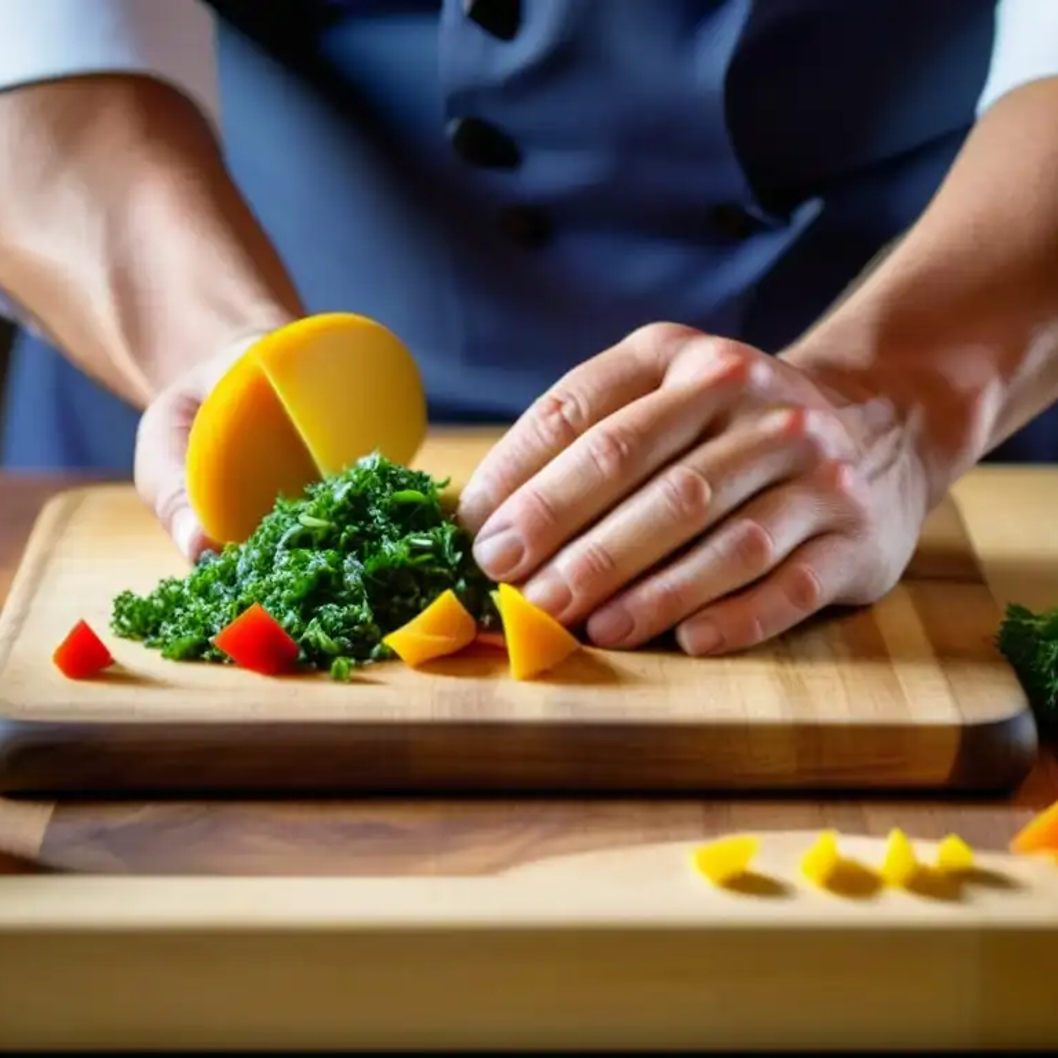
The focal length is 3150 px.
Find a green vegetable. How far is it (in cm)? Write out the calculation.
Location: (323, 572)
Edge pixels: (113, 628), (466, 532)
Size in pixels = sqrt((466 - 113)^2 + (628 - 532)^2) = 366 px
Real size: about 11.5 cm
Distance from the camera = focal length * real size / size in pixels = 3150 * 11.5 / 366 = 99.0 cm
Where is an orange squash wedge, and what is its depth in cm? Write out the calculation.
Location: (301, 416)
Edge pixels: (188, 492), (402, 346)
Size in pixels = sqrt((402 - 188)^2 + (492 - 346)^2) = 259 px
Real size: about 8.6 cm
Distance from the camera = focal length * real size / size in pixels = 3150 * 8.6 / 259 = 104.6 cm
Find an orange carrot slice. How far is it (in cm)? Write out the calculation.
Location: (532, 635)
Edge pixels: (500, 584), (553, 666)
Size in pixels = sqrt((553 - 500)^2 + (666 - 584)^2) = 98 px
Real size: about 3.0 cm
Distance from the camera = focal length * real size / size in pixels = 3150 * 3.0 / 98 = 96.4 cm
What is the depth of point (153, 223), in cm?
114.3
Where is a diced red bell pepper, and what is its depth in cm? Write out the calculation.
Location: (259, 642)
Edge pixels: (226, 627), (295, 663)
Size in pixels = sqrt((295 - 226)^2 + (663 - 627)^2) = 78 px
Real size: about 2.4 cm
Distance from the camera = focal length * real size / size in pixels = 3150 * 2.4 / 78 = 96.9 cm
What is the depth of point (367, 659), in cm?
97.0
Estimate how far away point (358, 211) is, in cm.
123.6
